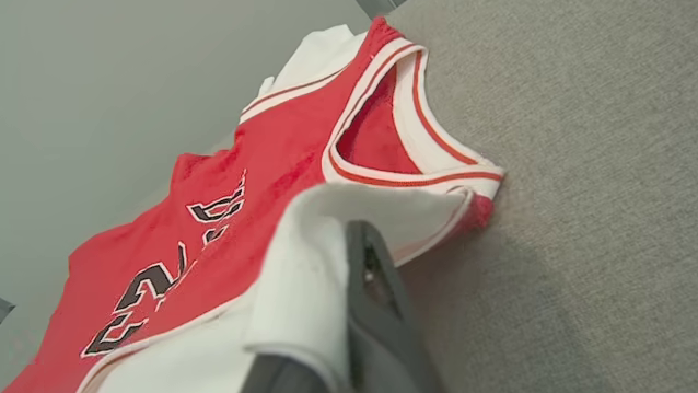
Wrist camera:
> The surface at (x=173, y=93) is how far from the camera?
81.9 cm
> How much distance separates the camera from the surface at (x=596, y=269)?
19.9 cm
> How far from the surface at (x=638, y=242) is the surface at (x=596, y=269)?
1.7 cm
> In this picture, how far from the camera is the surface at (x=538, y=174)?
23.7 cm
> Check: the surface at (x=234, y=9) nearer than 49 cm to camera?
no
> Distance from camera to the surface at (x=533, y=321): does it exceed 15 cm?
yes
